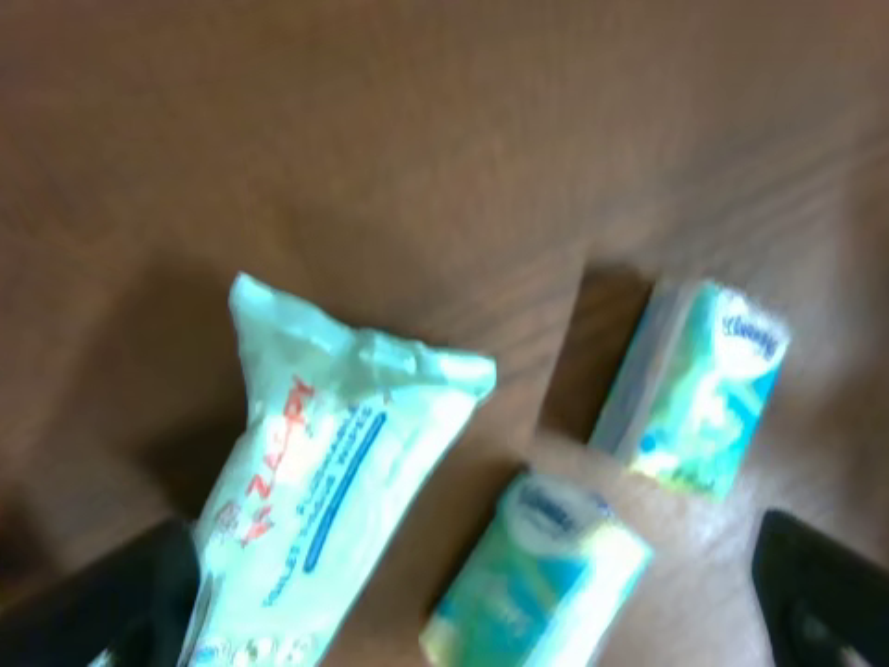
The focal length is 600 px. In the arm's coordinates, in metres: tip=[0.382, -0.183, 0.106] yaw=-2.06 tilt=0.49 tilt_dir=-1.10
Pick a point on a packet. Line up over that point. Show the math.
Packet: at (363, 399)
Going straight down, the gripper lands at: (395, 437)
Gap right in the picture ≈ -0.009 m
Gap up in the picture ≈ 0.012 m
Picture right, in the arm's axes = (cos(yaw), sin(yaw)) = (cos(-2.06), sin(-2.06)) = (-0.470, -0.883)
Picture up, in the arm's axes = (-sin(yaw), cos(yaw)) = (0.883, -0.470)
Move = gap right · picture right + gap up · picture up = -0.009 · (-0.470, -0.883) + 0.012 · (0.883, -0.470) = (0.015, 0.002) m
Goal = tip + move = (0.382, -0.183) + (0.015, 0.002) = (0.397, -0.181) m
Distance to move = √(0.015² + 0.002²) = 0.015 m
Lined up to begin with (within 0.02 m)? 0.015 < 0.02, so yes
